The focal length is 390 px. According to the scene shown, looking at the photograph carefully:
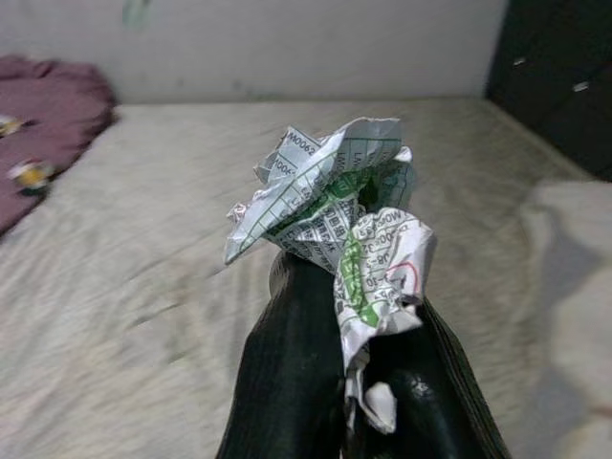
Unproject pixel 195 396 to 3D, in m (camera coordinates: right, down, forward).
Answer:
(-0.132, 0.205, 0.469)

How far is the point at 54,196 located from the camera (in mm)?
832

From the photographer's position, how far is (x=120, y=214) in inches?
30.46

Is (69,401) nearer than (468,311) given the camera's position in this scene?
Yes

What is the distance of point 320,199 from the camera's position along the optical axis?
0.081 m

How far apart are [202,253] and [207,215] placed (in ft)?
0.380

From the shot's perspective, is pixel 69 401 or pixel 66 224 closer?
pixel 69 401

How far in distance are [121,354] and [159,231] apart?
263 mm

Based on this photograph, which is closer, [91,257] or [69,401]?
[69,401]

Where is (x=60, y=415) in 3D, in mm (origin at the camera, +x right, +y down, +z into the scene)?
(-286, 221, 456)

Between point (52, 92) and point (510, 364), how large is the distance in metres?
1.271

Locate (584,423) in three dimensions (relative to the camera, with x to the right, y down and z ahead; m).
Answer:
(0.245, 0.172, 0.343)

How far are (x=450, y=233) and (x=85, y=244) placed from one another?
667 millimetres

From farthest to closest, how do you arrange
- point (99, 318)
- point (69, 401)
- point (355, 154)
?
point (99, 318), point (69, 401), point (355, 154)

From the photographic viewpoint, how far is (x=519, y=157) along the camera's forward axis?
3.100 feet

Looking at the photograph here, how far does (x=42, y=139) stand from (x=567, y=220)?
3.739 ft

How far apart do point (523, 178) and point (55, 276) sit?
0.950 meters

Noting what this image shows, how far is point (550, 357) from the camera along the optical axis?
0.442m

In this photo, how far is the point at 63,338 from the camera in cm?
54.3

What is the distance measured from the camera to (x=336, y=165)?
82 millimetres

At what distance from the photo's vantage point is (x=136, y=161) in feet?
3.088

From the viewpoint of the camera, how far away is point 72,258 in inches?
26.46

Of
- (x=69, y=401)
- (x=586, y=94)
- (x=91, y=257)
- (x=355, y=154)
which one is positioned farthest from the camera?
(x=586, y=94)
